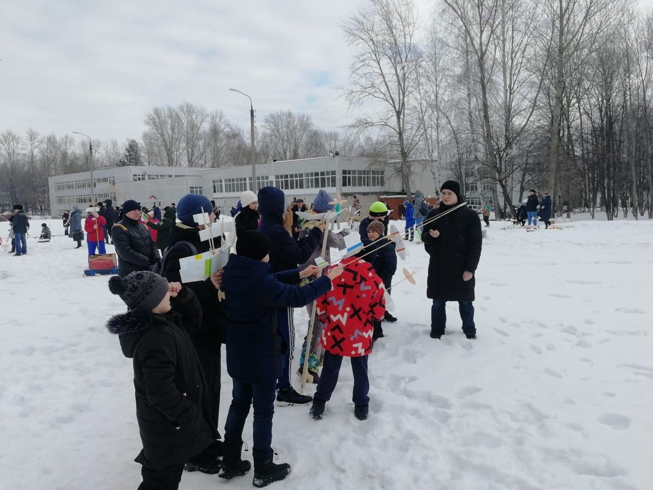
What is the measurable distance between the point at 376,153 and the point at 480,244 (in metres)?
29.8

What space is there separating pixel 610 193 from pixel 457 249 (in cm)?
3398

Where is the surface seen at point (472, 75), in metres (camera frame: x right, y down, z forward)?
(8.45, -9.81, 24.08)

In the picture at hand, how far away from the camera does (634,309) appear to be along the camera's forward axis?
585 centimetres

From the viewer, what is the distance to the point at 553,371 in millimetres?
4008

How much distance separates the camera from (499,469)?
277cm

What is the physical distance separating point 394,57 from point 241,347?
30690 mm

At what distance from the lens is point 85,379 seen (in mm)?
4457

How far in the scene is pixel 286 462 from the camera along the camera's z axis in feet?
9.87

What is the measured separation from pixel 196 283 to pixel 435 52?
33.4 meters

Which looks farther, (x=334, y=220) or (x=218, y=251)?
(x=334, y=220)

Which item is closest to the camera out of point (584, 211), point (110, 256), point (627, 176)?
point (110, 256)

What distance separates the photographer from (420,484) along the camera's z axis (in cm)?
273

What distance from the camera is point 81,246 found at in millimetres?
17109

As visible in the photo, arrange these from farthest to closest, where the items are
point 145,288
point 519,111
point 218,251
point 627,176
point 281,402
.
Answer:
point 627,176
point 519,111
point 281,402
point 218,251
point 145,288

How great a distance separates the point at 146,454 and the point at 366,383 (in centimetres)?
181

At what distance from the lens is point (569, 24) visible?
71.2ft

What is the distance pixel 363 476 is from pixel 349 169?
4408 cm

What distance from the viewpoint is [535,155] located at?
31.7 meters

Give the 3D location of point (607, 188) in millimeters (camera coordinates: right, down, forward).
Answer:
(19115, -3872, 28344)

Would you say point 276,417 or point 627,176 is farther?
point 627,176

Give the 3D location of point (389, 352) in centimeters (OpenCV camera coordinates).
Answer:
(72, 124, 477)

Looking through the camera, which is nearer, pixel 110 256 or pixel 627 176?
pixel 110 256
